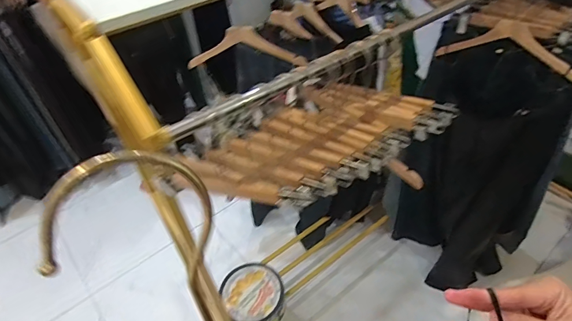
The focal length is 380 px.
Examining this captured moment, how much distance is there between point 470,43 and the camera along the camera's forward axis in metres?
1.07

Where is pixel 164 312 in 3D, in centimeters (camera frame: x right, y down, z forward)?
(-50.2, 62.9, 157.1)

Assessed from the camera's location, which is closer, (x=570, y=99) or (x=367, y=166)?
(x=367, y=166)

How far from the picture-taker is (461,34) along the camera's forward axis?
3.559ft

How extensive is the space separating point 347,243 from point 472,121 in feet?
2.39

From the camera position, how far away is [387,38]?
0.69m

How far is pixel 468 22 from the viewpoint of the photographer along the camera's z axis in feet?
3.44

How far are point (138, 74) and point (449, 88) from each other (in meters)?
1.22

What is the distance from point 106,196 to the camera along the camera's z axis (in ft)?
6.32

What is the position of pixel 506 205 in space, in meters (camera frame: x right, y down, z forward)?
(0.800, 0.163, 1.375)

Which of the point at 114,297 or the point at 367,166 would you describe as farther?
the point at 114,297

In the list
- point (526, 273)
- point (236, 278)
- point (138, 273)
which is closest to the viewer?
point (236, 278)

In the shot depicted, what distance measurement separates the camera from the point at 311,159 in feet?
2.16

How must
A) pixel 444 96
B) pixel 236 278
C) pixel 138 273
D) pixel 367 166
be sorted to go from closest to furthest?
pixel 367 166
pixel 444 96
pixel 236 278
pixel 138 273

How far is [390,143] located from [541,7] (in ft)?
2.33

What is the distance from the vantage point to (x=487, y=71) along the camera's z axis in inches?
43.22

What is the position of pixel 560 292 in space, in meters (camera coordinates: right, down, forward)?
(0.238, 0.115, 0.328)

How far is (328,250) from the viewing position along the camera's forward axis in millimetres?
1613

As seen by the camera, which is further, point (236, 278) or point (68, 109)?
point (68, 109)

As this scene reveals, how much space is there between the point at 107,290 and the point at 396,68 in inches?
58.36

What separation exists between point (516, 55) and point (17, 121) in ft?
6.31

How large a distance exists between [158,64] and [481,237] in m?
1.52

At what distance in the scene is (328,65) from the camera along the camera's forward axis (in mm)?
636
